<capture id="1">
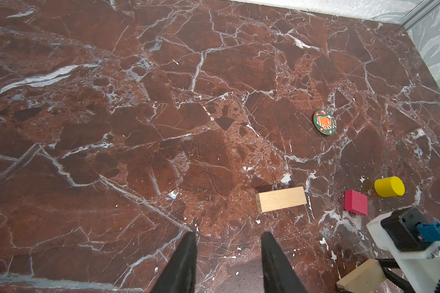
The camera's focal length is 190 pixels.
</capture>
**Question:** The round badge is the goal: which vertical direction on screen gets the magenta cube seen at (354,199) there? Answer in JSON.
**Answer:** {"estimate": "up"}

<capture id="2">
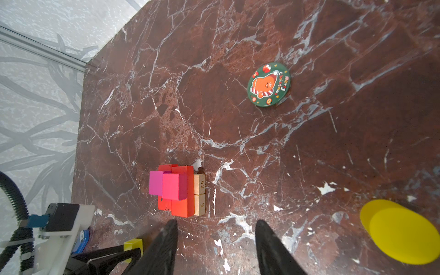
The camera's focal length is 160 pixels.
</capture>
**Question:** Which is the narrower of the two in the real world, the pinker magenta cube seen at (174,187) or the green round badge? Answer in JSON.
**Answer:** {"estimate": "pinker magenta cube"}

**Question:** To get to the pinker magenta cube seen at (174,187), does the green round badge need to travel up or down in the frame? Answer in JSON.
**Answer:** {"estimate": "down"}

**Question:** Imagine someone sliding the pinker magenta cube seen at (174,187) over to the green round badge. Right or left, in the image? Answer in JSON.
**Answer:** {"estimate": "right"}

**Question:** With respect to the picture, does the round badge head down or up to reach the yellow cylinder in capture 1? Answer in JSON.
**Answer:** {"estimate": "down"}

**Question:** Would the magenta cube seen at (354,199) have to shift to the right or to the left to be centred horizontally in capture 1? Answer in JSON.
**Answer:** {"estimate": "left"}

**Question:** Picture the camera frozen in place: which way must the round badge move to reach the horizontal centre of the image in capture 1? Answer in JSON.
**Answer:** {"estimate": "left"}

